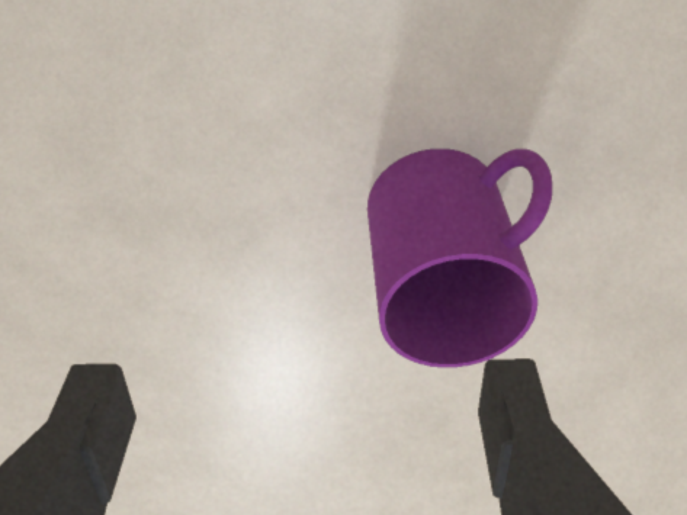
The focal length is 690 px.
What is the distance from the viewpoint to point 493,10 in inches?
13.82

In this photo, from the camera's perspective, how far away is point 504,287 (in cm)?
39.4

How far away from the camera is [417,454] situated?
60.1 centimetres

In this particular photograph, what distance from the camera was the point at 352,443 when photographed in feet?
1.922

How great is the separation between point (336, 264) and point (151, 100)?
0.155 meters

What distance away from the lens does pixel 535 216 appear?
33.5 cm

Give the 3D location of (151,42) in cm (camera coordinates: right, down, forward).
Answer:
(-9.8, -11.0, 35.6)

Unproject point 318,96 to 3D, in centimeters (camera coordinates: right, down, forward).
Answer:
(-1.3, -8.8, 37.9)

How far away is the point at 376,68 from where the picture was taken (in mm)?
369

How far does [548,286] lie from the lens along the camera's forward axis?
1.567 feet

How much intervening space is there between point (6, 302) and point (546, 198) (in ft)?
1.159

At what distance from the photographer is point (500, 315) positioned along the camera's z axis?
0.388 m
